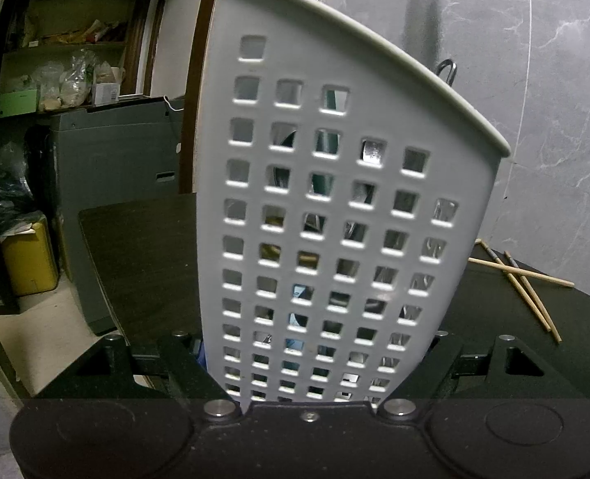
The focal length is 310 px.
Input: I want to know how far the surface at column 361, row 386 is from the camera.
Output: 94 mm
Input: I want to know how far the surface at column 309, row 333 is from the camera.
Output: 87 mm
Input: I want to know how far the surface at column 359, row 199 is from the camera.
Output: 70 mm
